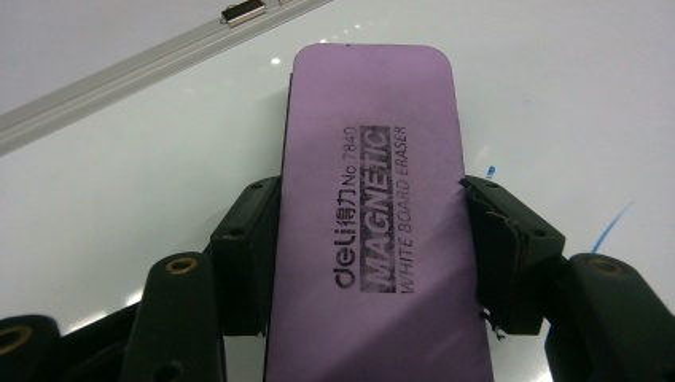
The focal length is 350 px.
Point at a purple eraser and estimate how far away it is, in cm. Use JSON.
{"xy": [376, 309], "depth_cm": 7.6}
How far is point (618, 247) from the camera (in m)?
0.12
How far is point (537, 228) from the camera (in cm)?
6.7
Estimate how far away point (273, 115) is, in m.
0.14
